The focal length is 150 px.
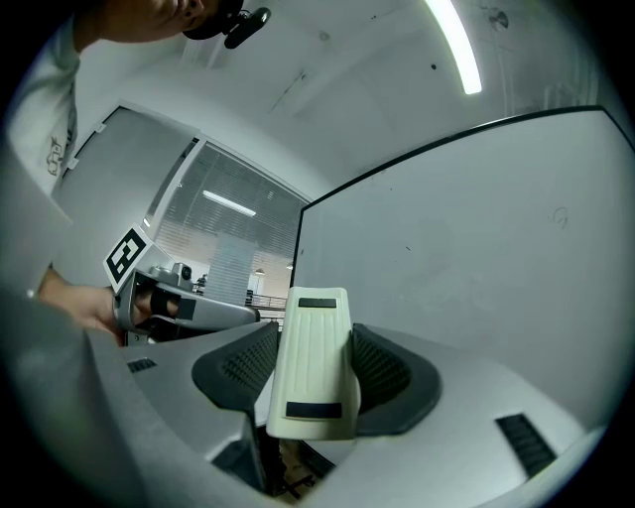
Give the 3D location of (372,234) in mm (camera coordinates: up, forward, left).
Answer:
(45, 365, -138)

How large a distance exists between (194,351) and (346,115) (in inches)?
100.09

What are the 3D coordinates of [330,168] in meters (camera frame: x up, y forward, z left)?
(1.267, 2.076, -0.193)

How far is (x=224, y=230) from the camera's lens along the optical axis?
1.02m

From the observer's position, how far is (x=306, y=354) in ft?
0.28

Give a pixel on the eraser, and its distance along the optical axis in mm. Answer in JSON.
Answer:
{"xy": [312, 361], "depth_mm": 83}

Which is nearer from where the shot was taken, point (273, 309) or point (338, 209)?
point (338, 209)

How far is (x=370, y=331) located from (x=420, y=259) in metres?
0.26

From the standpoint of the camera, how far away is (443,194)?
0.25 meters

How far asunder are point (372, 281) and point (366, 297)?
39 millimetres

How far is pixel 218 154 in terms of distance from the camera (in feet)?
3.23

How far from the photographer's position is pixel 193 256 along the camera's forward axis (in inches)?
33.34

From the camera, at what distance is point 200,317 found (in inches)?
4.38

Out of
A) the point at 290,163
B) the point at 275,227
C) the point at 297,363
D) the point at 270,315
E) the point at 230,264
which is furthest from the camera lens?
the point at 290,163

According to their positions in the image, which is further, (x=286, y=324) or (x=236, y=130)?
(x=236, y=130)

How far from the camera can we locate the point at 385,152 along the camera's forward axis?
7.006 feet

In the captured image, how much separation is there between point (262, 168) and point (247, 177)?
183mm

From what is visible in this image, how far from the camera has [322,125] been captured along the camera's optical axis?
1800mm
